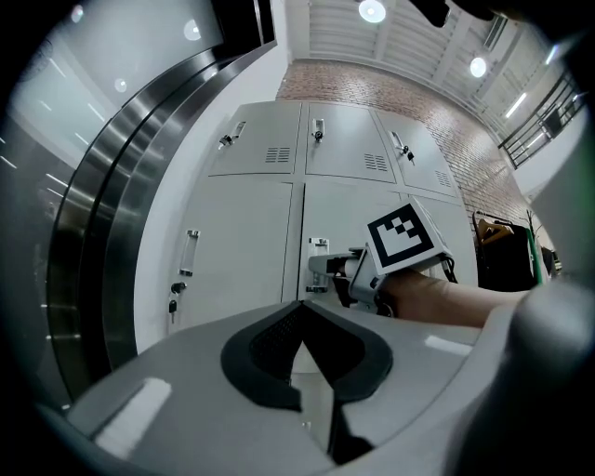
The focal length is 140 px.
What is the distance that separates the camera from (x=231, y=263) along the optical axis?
0.932 feet

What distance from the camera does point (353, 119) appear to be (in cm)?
41.9

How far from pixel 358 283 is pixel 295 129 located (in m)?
0.491

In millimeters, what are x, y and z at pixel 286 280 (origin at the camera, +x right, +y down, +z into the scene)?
(-23, 89, 275)

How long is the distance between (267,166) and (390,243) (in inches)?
14.00

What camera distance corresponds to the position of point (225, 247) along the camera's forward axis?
0.964ft

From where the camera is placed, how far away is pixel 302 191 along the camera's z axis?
13.08 inches

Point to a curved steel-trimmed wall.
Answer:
[112, 233]

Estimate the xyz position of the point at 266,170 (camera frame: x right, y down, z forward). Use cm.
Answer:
(-8.7, -17.8, 35.4)

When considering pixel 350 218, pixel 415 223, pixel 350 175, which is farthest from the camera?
pixel 350 175

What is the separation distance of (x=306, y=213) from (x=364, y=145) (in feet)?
1.031

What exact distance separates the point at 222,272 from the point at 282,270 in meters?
0.132

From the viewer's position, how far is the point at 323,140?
38.4 cm

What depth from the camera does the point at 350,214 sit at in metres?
0.313

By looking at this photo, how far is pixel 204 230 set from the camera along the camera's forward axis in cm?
30.5

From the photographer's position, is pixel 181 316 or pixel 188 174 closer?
pixel 181 316

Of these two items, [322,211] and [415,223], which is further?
[322,211]

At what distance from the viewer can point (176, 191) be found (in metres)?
0.295
